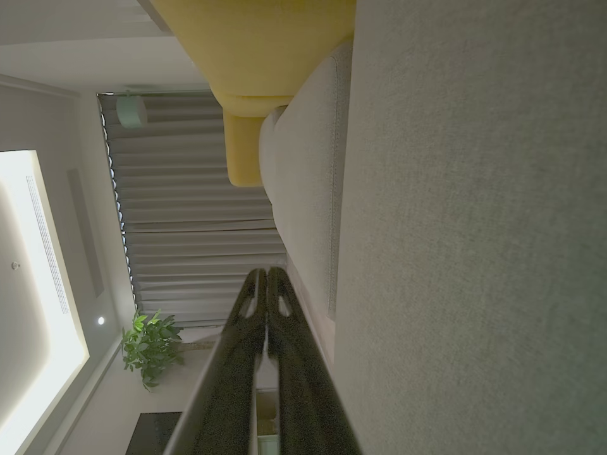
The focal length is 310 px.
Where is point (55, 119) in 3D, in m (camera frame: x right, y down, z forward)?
(-2.373, -1.049, 2.766)

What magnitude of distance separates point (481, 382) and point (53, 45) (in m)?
2.184

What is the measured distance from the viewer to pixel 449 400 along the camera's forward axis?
0.588 feet

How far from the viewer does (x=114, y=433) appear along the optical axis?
8.054 feet

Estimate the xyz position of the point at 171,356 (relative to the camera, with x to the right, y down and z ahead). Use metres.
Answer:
(-1.498, 1.466, 3.300)

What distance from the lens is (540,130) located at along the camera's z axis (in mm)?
133

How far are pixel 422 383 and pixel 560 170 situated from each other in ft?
0.477

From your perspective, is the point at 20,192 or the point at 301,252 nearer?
the point at 301,252

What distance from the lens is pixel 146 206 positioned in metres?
3.563

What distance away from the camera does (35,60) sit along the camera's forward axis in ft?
5.727

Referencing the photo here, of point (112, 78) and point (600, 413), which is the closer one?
point (600, 413)

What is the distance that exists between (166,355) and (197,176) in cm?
205.8

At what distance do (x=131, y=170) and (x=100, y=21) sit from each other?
2.231 meters

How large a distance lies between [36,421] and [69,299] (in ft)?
3.602

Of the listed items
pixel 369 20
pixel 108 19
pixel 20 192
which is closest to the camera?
pixel 369 20

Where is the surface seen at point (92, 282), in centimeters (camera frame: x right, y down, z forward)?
(-245.4, 62.9, 331.6)

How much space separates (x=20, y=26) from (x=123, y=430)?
10.058 ft

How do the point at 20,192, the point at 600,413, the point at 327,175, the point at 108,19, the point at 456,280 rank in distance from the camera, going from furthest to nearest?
the point at 20,192 → the point at 108,19 → the point at 327,175 → the point at 456,280 → the point at 600,413

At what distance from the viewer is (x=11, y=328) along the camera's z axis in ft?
6.823

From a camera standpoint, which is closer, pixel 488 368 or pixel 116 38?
pixel 488 368

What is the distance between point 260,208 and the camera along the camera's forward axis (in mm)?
3786

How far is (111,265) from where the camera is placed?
3.600 m

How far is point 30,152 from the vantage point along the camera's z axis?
2395 millimetres
